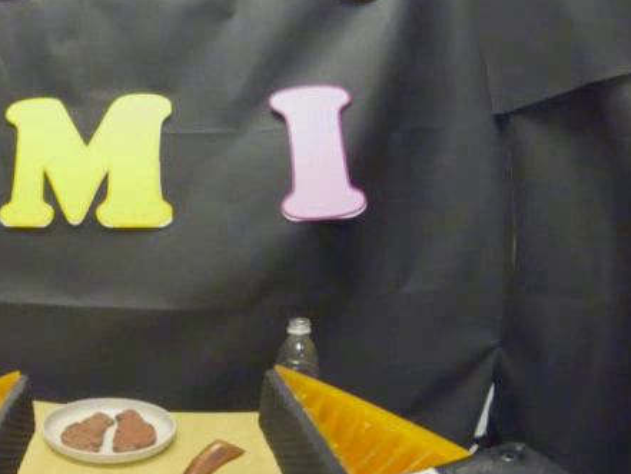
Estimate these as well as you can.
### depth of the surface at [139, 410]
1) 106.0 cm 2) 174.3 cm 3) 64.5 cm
3)

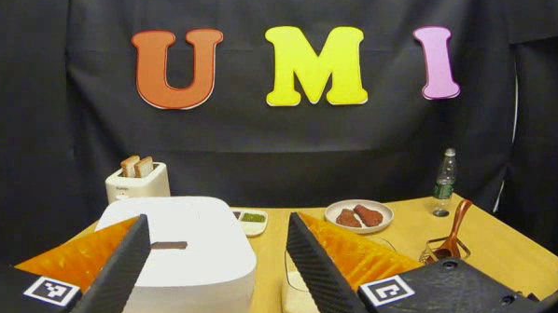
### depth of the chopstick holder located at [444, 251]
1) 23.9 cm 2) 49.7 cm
2)

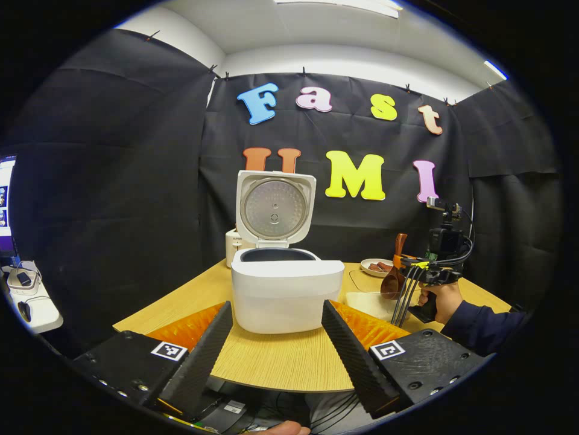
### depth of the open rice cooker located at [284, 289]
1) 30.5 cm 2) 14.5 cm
1)

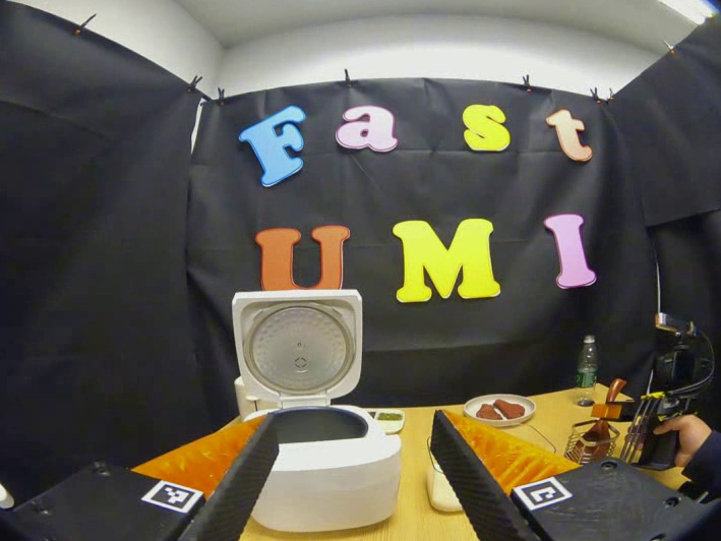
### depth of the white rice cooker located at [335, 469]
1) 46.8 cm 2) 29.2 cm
2)

